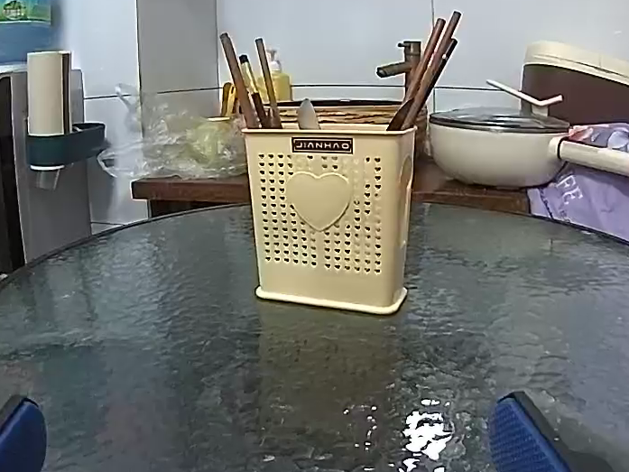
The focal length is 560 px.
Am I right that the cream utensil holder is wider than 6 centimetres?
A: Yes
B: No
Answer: A
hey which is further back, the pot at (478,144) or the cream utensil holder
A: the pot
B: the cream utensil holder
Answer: A
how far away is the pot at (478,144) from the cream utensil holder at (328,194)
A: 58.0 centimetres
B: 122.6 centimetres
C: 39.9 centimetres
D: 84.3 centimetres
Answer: A
